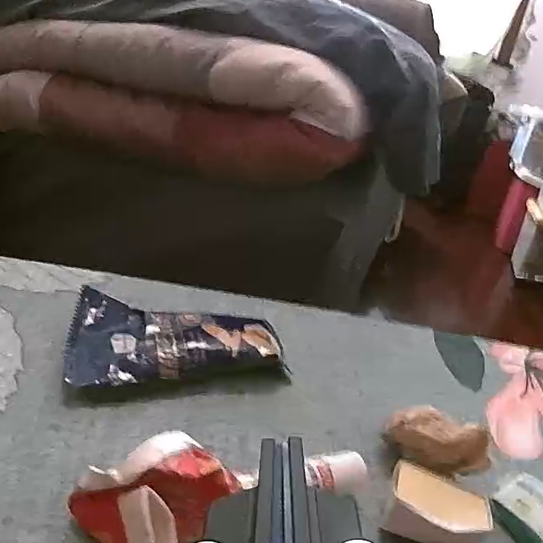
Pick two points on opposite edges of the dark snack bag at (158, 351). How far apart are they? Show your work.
True size ≈ 10.2 cm
Edge pixels: (68, 334), (246, 369)
Size in the image = √((246 − 68)² + (369 − 334)²) = 181 px
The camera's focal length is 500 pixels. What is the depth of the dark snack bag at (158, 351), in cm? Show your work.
Distance from the camera = focal length × true size ÷ size in the image = 500 × 10.2 ÷ 181 = 28.2 cm
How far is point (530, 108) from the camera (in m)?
2.142
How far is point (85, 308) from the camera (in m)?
0.278
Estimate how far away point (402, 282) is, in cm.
173.4
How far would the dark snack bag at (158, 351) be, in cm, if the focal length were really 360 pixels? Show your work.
Distance from the camera = focal length × true size ÷ size in the image = 360 × 10.2 ÷ 181 = 20.3 cm
